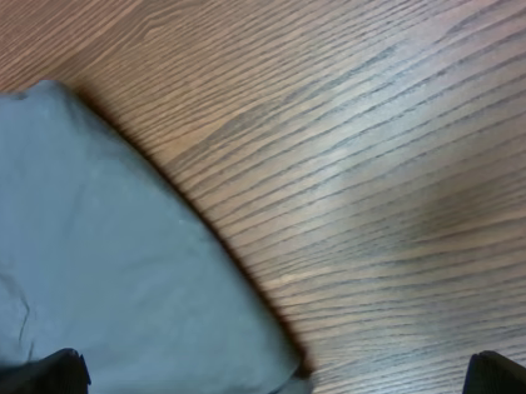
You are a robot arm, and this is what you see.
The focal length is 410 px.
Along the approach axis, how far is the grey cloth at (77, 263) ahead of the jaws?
~23.2 centimeters
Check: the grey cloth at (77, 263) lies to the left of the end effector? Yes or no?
yes
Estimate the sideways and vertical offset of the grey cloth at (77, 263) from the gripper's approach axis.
17.4 centimeters to the left; 10.6 centimeters down
